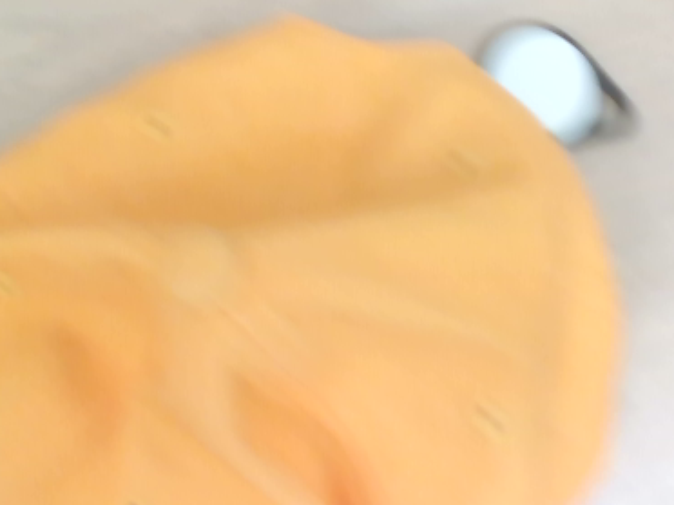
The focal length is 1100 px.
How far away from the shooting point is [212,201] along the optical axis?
0.28m

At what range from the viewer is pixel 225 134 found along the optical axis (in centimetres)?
28.0

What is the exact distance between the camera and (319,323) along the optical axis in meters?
0.24

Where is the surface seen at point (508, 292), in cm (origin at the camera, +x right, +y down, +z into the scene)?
(4.0, 0.9, 25.2)

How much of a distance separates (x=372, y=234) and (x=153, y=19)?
0.366ft

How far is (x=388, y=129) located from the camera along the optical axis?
276 mm

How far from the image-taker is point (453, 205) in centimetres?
25.5

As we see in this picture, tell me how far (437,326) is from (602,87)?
0.11 meters

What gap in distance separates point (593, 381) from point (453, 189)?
0.190ft

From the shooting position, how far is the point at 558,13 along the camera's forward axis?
320 millimetres

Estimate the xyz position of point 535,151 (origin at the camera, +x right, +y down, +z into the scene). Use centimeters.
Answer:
(4.9, -2.5, 26.7)

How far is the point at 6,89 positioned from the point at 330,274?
12.6 cm

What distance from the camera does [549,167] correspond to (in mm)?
265

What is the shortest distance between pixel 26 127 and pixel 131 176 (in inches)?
2.06

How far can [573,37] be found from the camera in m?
0.32

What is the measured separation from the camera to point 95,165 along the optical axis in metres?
0.28

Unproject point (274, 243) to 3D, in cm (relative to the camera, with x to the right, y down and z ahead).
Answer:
(-1.4, -0.2, 24.1)
